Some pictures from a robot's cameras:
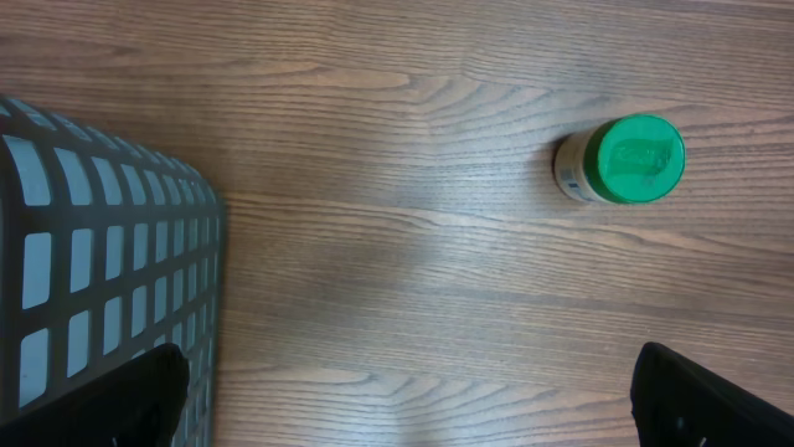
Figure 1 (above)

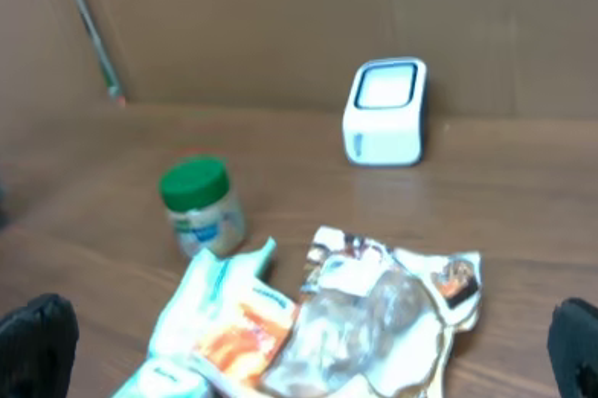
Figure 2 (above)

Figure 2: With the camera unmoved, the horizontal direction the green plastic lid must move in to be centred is right.
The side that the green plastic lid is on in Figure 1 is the right.
